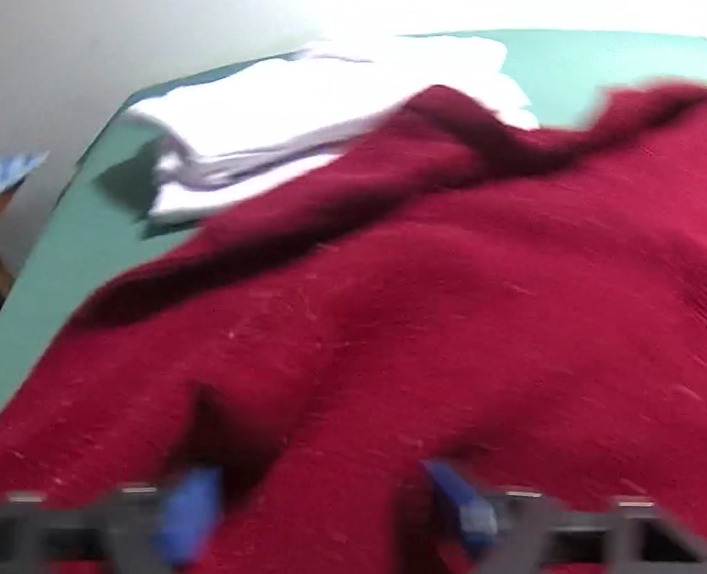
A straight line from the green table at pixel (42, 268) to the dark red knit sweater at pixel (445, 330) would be twenty-six centimetres long.
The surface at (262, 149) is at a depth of thirty centimetres.
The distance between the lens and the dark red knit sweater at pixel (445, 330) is nineteen centimetres.
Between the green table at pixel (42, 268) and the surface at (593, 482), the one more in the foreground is the surface at (593, 482).
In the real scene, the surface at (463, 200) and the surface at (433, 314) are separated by eight centimetres, point to point.
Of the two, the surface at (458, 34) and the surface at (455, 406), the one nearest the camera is the surface at (455, 406).
